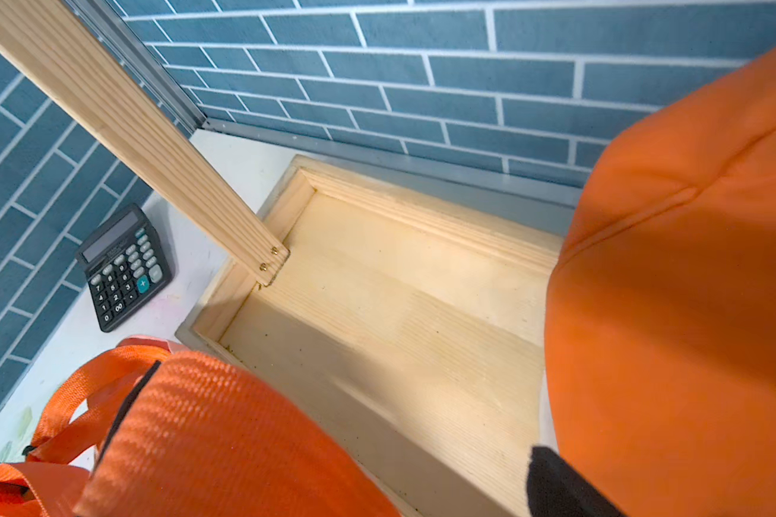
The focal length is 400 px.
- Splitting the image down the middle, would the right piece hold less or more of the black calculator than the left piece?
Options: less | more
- less
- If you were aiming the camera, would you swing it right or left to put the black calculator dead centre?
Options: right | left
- left
